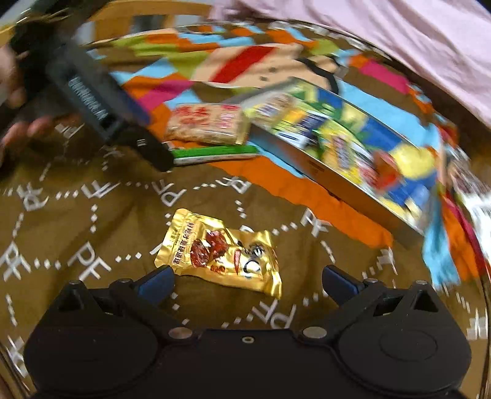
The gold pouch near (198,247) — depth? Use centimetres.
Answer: 18.4cm or so.
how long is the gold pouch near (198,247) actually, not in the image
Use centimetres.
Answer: close to 9.9cm
